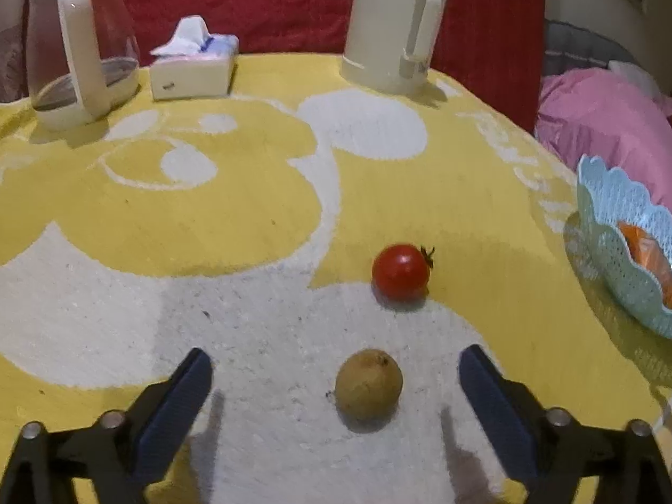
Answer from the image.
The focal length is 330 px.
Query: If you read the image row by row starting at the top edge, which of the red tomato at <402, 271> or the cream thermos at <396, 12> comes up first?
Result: The cream thermos.
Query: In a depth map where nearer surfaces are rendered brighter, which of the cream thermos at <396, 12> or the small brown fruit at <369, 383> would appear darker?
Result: The cream thermos.
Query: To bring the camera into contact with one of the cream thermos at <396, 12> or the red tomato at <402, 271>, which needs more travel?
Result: The cream thermos.
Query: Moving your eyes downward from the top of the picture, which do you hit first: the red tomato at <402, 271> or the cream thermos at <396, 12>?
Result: The cream thermos.
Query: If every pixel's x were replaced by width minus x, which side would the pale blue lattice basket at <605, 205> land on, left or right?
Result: Left.
